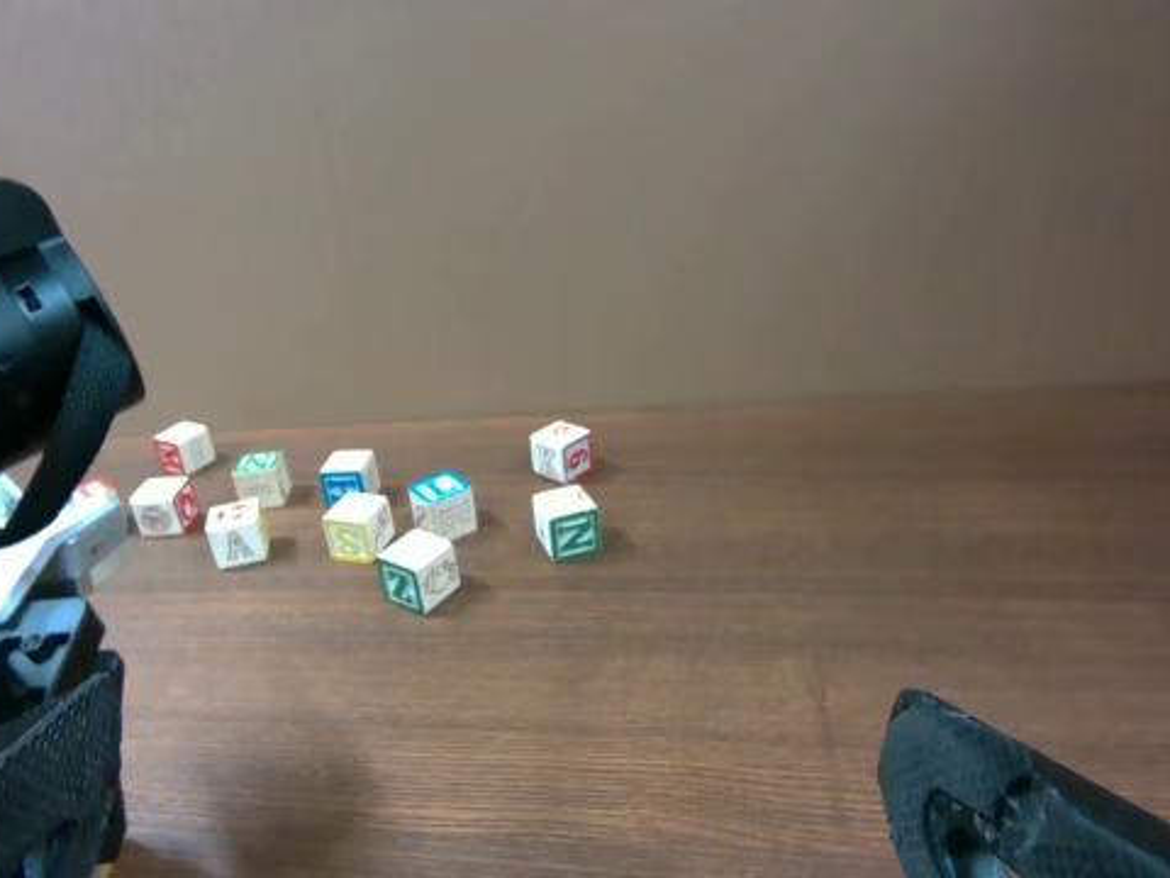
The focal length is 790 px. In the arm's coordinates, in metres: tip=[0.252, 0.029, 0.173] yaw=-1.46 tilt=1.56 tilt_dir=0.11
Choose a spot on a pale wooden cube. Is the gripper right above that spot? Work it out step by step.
Pale wooden cube: at (561, 442)
Where the gripper would land: below the picture
Offset right in the picture ≈ 0.019 m
Offset up in the picture ≈ 0.400 m
Picture right, in the arm's axes = (cos(yaw), sin(yaw)) = (cos(-1.46), sin(-1.46)) = (0.111, -0.994)
Picture up, in the arm's axes = (-sin(yaw), cos(yaw)) = (0.994, 0.111)
Move = offset right · picture right + offset up · picture up = 0.019 · (0.111, -0.994) + 0.400 · (0.994, 0.111) = (0.400, 0.026) m
Target = tip + move = (0.252, 0.029) + (0.400, 0.026) = (0.652, 0.055) m
Distance to move = √(0.400² + 0.026²) = 0.401 m
Lined up (within 0.02 m)? 0.401 ≥ 0.02, so no
